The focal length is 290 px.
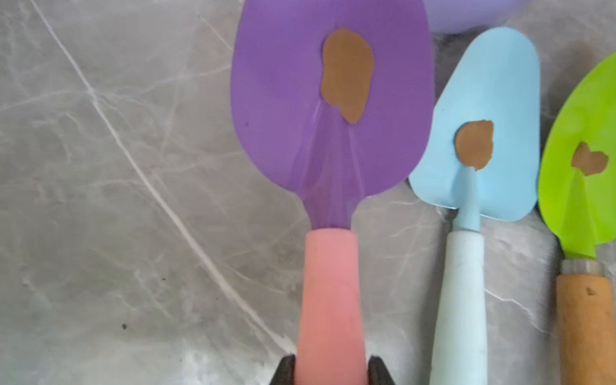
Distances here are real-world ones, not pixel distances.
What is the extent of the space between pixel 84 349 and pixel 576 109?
27.5 cm

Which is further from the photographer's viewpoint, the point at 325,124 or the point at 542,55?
the point at 542,55

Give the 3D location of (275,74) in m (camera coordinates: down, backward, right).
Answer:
(-0.038, -0.105, -0.011)

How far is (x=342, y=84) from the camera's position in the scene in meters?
0.11

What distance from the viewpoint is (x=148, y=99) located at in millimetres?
156

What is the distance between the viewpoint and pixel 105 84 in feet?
0.51

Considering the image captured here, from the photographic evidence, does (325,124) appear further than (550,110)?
No

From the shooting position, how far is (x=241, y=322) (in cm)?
14.0

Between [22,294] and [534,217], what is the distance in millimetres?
263

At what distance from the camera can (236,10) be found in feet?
0.54

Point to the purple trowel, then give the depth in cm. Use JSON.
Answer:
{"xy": [284, 93], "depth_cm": 10.5}

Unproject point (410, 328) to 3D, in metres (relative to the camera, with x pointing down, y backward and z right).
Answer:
(0.067, -0.142, 0.054)

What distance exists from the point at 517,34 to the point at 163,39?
0.594ft

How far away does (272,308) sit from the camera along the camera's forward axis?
142 millimetres

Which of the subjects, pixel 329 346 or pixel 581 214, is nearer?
pixel 329 346

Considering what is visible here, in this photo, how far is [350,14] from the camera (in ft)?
0.35

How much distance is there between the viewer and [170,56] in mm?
160

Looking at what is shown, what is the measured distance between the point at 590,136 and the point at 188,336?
241 millimetres
